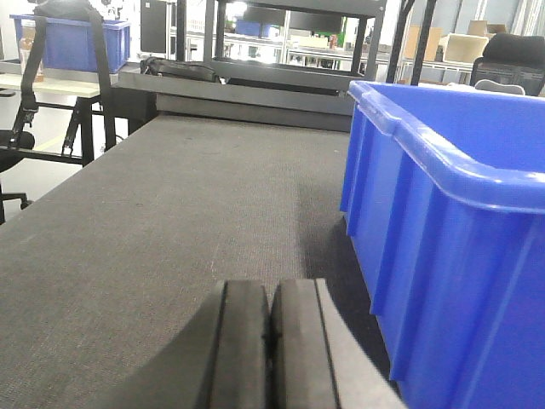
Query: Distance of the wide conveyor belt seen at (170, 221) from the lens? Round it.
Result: Looks like 0.49 m.
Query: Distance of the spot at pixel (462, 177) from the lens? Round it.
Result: Looks like 0.19 m.
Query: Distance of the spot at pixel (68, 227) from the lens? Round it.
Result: Looks like 0.45 m.
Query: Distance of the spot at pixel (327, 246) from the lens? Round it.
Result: Looks like 0.47 m.
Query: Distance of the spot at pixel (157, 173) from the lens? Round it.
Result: Looks like 0.64 m.
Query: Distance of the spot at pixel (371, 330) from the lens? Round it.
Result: Looks like 0.34 m.
